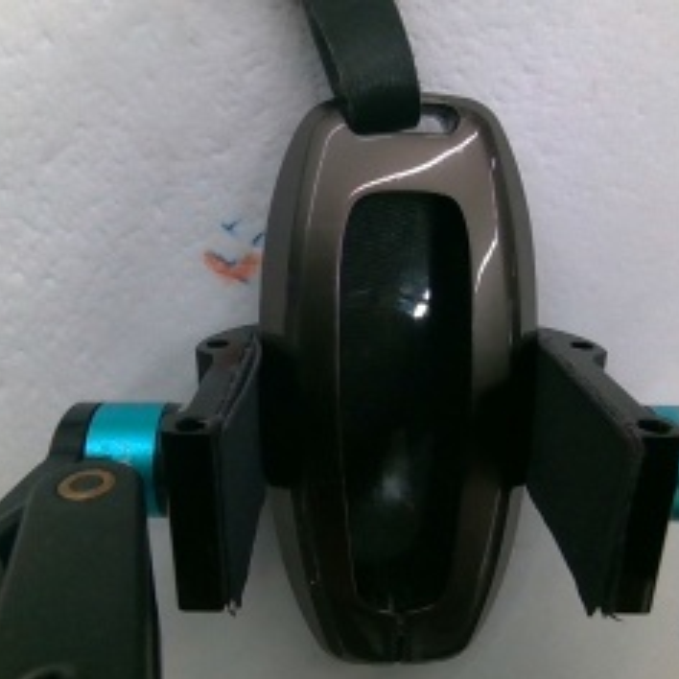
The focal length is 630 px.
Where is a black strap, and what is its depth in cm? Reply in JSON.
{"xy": [358, 50], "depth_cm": 7.8}
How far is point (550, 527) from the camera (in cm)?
8.0
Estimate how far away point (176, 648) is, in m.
0.11
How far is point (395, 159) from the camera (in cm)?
7.7
